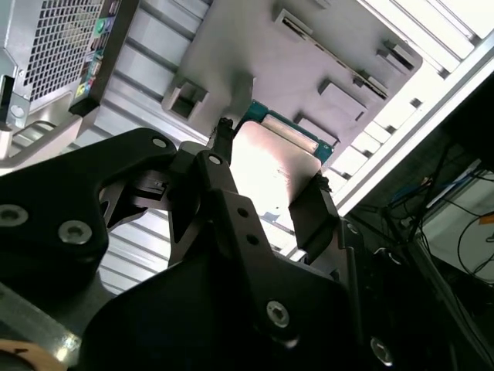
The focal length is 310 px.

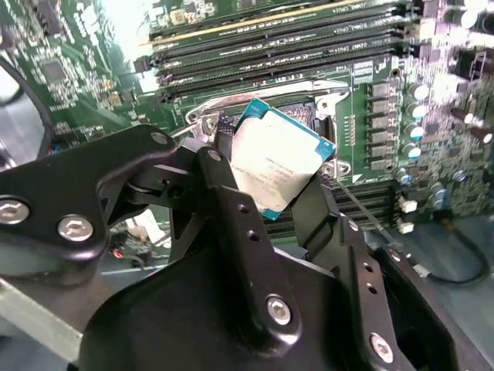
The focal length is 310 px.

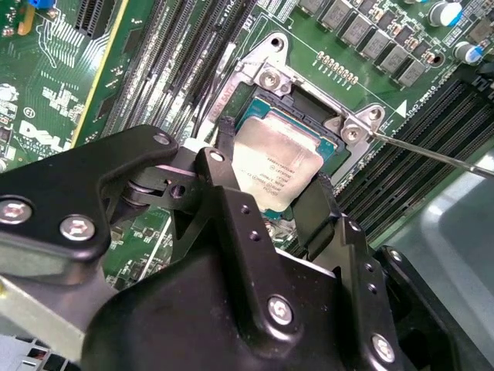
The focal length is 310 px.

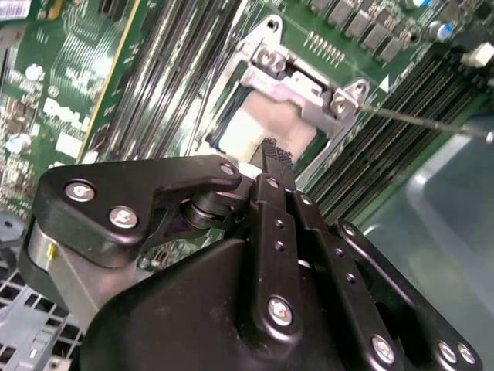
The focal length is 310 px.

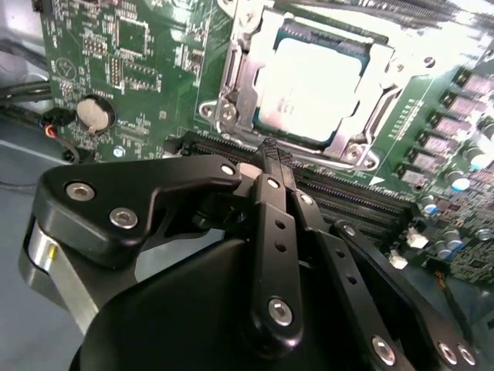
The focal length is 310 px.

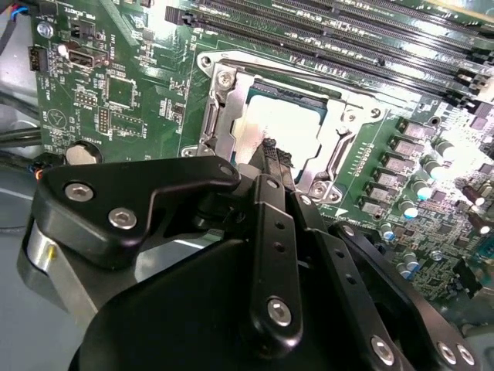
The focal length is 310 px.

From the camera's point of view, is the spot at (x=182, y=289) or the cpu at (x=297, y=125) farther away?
the cpu at (x=297, y=125)
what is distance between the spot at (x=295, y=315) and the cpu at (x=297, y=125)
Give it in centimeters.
around 11.7 centimetres
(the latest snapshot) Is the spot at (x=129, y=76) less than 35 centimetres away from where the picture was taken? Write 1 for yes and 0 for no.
1
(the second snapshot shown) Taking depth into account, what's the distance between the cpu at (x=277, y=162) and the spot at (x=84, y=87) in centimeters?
around 13.1 centimetres
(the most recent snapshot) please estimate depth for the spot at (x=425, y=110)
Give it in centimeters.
around 16.0 centimetres
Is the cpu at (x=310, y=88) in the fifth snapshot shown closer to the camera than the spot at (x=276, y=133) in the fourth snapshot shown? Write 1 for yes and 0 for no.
1
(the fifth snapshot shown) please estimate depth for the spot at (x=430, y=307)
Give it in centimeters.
around 9.1 centimetres
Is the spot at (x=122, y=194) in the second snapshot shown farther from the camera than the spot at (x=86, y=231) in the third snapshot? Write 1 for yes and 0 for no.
1
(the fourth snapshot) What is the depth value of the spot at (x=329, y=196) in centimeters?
around 19.4 centimetres
